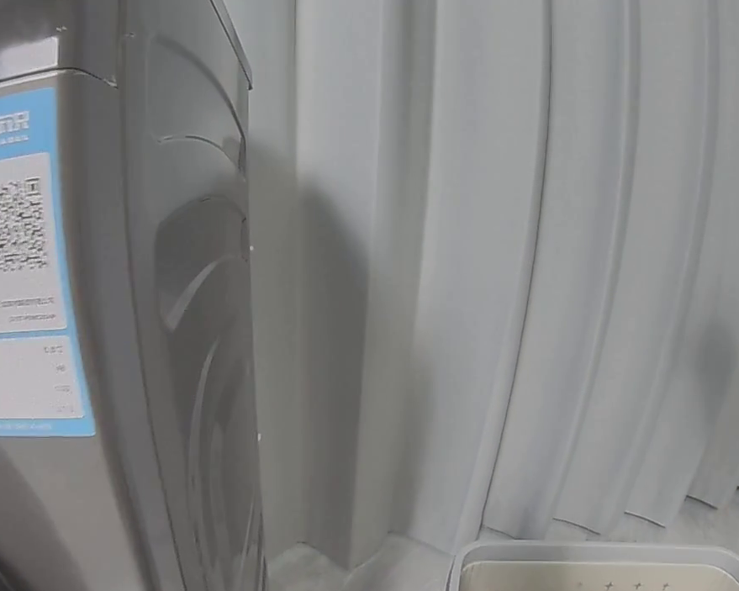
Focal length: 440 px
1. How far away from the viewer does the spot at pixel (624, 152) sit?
66.0 cm.
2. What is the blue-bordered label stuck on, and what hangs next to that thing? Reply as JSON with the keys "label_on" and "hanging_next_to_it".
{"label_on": "grey appliance-like cabinet", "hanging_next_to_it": "pale curtain"}
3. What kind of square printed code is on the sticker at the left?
A QR code
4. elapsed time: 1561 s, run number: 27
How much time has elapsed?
1561 s
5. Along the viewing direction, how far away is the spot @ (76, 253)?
11.2 cm.
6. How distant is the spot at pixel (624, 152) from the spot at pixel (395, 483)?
70.7 cm.
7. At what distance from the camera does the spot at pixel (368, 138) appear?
59.6 cm.
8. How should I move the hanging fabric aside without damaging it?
Grip a fold gently and slide it sideways rather than tugging it down.
